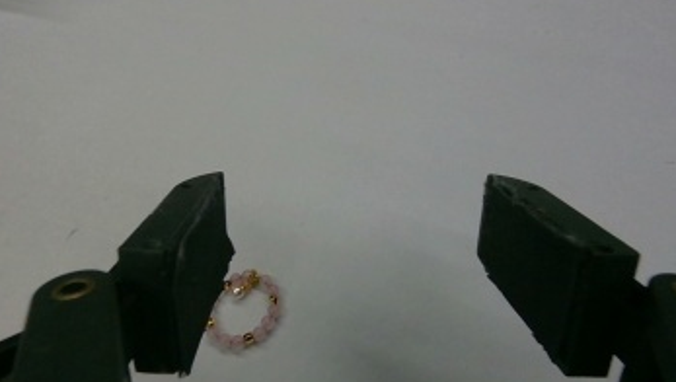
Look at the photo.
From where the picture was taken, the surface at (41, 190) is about 18.2 centimetres away.
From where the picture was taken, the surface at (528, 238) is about 8.3 centimetres away.
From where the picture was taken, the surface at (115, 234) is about 16.9 centimetres away.
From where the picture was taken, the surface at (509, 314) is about 15.0 centimetres away.
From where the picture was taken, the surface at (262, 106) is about 21.2 centimetres away.
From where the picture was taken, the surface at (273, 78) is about 22.4 centimetres away.
